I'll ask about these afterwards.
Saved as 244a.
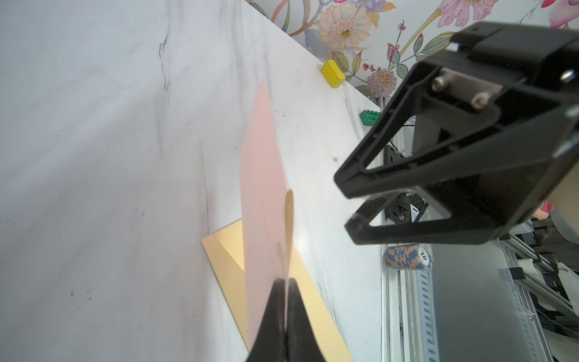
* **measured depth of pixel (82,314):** 7 in.
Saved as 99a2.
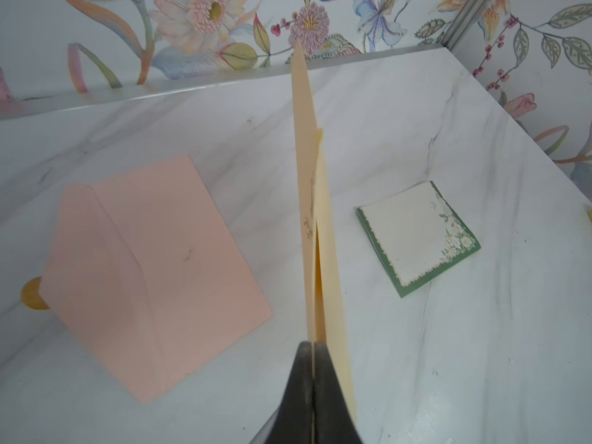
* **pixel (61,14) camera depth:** 11 in.
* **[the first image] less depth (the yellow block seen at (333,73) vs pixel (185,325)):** Pixel (185,325).
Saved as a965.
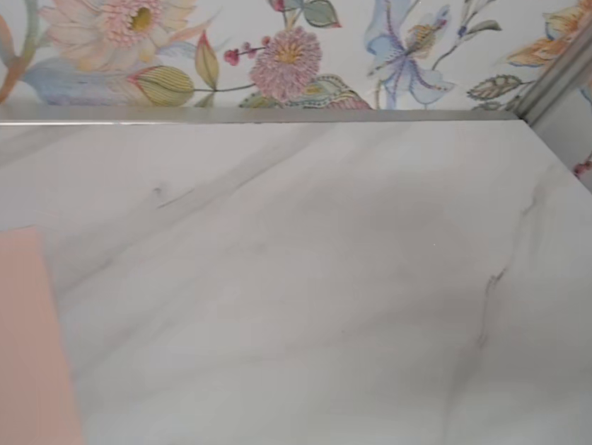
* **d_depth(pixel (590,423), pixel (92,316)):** 5 in.
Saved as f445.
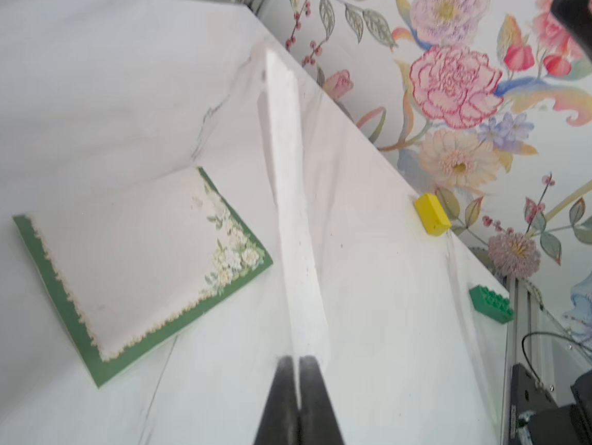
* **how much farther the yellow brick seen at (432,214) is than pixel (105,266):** 12 in.
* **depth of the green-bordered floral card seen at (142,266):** 11 in.
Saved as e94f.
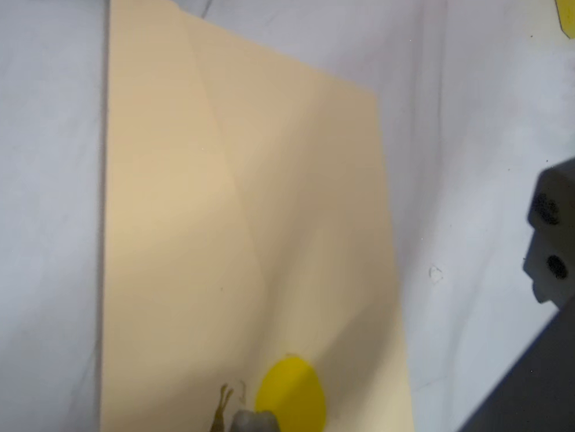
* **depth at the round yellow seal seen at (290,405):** 4 in.
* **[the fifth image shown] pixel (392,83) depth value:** 7 in.
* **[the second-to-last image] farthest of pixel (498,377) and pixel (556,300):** Pixel (556,300).
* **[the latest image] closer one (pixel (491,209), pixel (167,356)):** Pixel (167,356).
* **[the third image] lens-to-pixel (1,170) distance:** 13 in.
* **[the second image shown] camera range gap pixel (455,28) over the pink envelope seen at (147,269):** 14 in.
